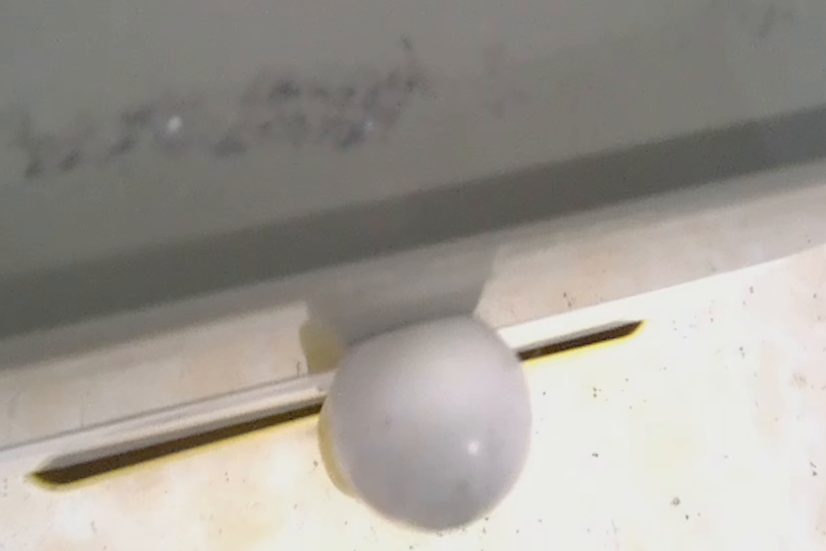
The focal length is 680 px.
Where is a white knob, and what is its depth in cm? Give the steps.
Location: (428, 408)
Opposite edges: (331, 450), (529, 403)
Span in pixels = √((529 - 331)² + (450 - 403)²) = 204 px
True span ≈ 2.6 cm
Depth = focal length · true span / span in pixels = 680 · 2.6 / 204 = 8.7 cm
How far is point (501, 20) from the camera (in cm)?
7.2
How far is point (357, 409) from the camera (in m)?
0.085
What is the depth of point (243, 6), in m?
0.071
